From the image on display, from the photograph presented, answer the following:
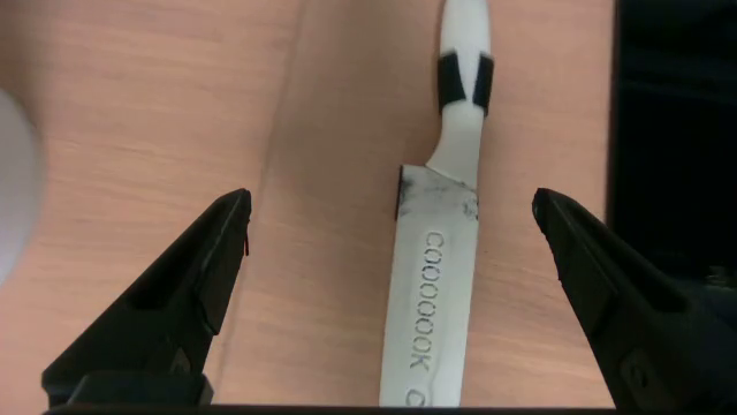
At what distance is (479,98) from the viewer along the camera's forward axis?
0.713ft

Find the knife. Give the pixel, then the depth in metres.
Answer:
[432, 277], 0.205 metres

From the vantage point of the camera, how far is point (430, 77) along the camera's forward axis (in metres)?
0.245

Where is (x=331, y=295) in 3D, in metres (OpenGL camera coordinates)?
(-0.020, -0.051, -0.216)

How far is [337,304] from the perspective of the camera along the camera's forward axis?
0.705 ft

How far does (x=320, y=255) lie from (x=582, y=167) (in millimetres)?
170

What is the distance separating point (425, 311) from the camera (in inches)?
7.89

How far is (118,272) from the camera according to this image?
0.218 metres

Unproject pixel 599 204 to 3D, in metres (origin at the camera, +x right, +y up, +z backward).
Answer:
(0.143, 0.002, -0.227)

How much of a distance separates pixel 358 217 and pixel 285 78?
104mm

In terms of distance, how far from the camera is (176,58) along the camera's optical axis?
247 millimetres

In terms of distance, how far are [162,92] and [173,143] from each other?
36 mm

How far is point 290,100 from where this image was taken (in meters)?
0.242

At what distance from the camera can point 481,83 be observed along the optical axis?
0.219 meters

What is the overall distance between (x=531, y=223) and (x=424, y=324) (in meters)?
0.090
